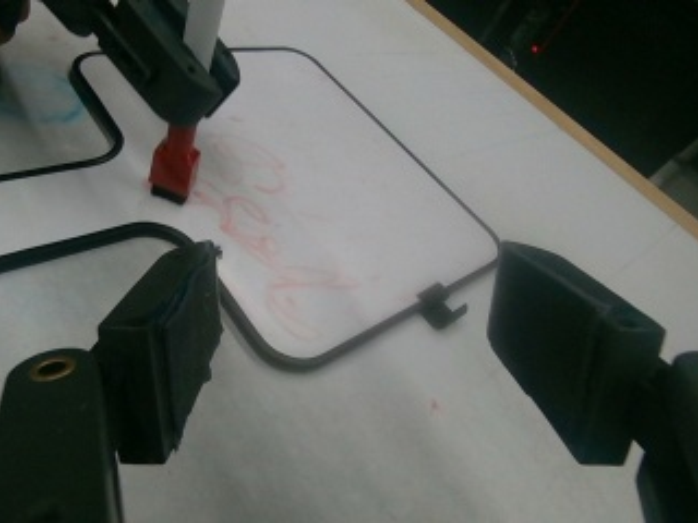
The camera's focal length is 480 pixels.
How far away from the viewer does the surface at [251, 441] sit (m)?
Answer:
0.149
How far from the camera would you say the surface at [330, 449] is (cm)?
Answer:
15.7
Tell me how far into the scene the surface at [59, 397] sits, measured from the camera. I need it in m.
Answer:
0.058
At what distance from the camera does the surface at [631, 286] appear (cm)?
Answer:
30.2
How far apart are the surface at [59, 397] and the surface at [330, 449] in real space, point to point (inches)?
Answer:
4.5
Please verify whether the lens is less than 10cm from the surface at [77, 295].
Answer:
No.
